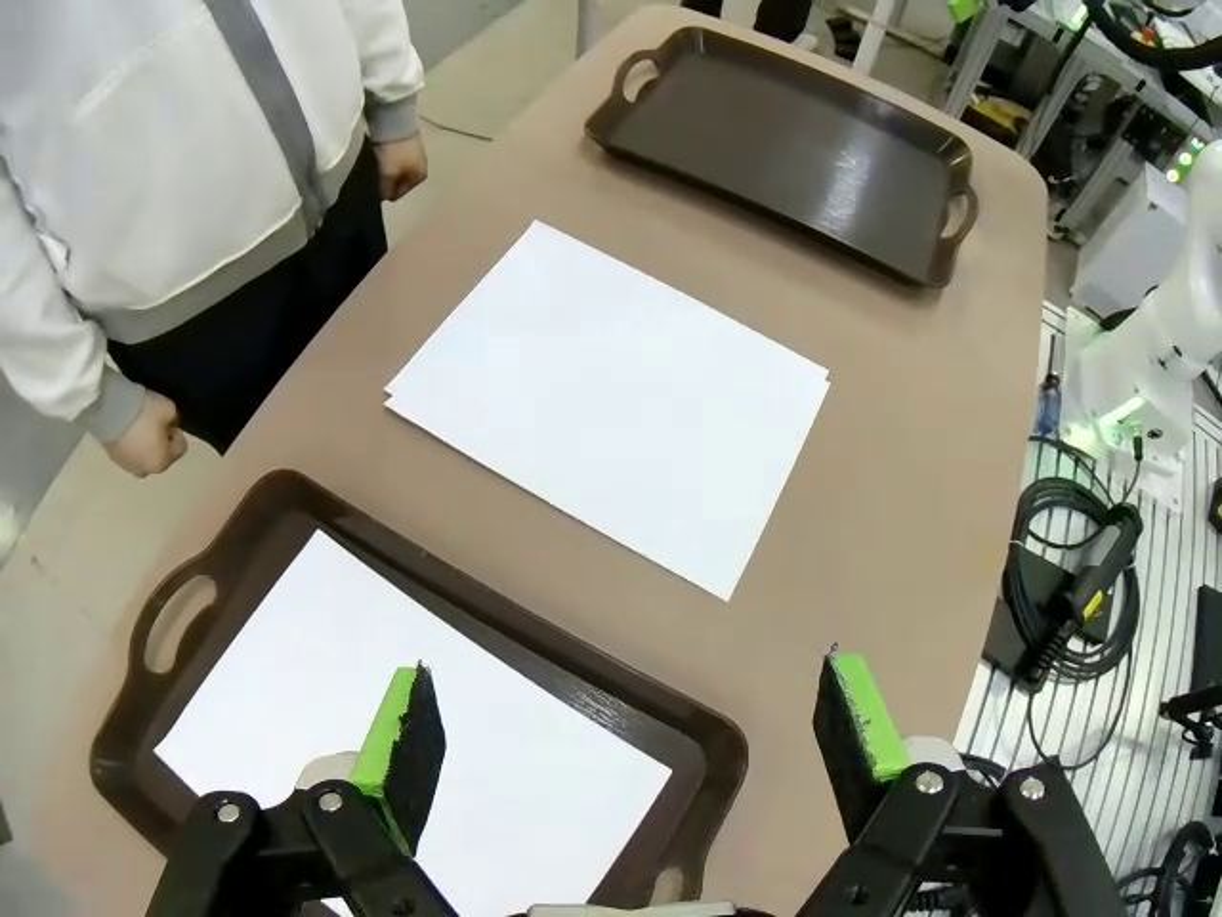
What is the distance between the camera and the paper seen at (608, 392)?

The paper seen at (608, 392) sits about 538 millimetres away.

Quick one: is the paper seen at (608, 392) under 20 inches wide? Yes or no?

yes

